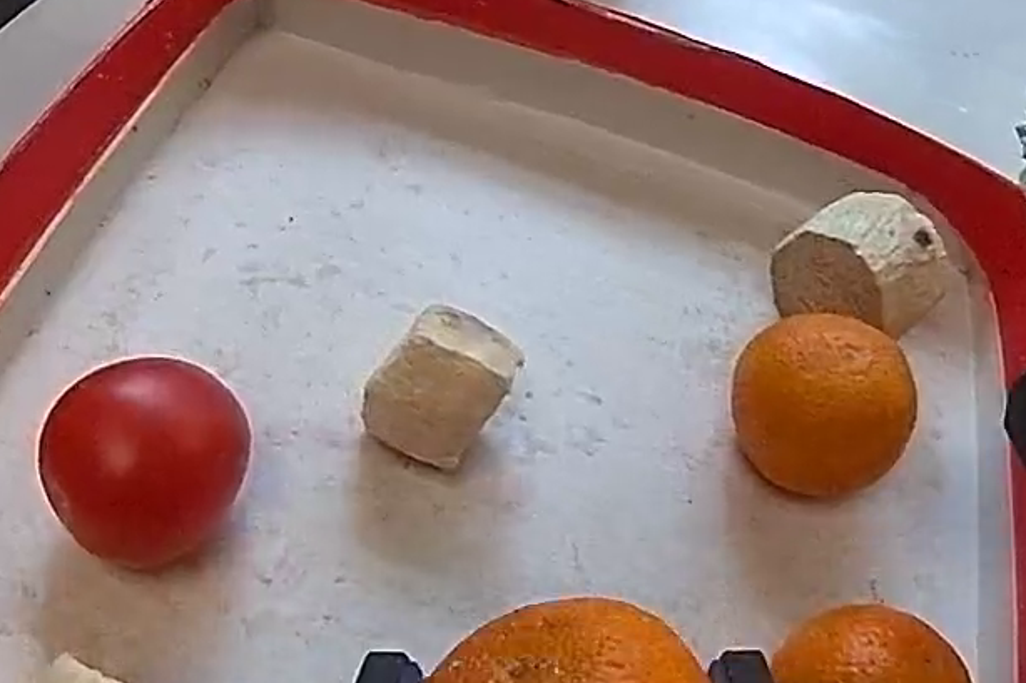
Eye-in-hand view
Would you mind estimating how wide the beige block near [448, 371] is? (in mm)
19
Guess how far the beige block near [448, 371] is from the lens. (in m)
0.163
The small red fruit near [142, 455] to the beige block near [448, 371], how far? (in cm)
5.0
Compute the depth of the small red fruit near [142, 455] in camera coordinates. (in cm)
14.0
